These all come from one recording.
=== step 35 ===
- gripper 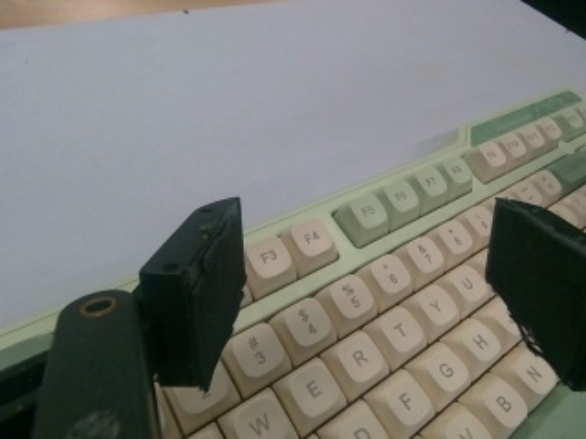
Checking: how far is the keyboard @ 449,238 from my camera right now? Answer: Approximately 162 mm.
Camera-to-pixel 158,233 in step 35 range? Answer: Its depth is about 189 mm.
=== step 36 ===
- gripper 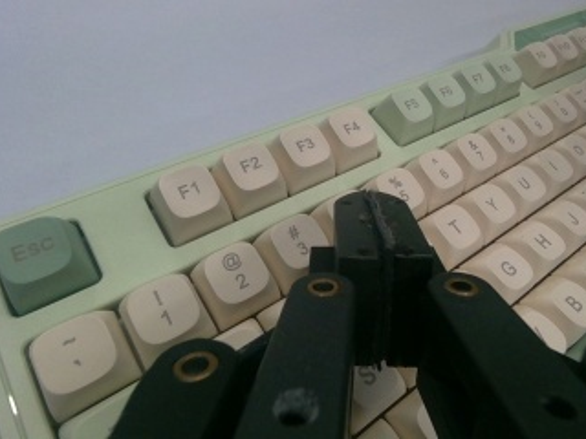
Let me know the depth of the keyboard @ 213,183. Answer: The camera is 111 mm from the keyboard @ 213,183.
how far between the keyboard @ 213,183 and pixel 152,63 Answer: Just about 118 mm.
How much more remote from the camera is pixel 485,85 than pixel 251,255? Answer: Pixel 485,85 is farther by 52 mm.
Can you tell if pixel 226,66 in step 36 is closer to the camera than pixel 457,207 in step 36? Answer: No
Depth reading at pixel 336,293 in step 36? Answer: Depth: 70 mm.
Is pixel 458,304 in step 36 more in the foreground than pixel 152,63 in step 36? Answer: Yes
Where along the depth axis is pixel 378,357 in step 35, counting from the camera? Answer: 131 mm or so.
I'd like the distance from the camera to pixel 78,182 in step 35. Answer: I'd estimate 202 mm.
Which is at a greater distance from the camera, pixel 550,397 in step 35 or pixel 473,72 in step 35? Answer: That's pixel 473,72 in step 35.
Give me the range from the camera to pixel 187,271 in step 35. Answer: Depth: 71 mm.
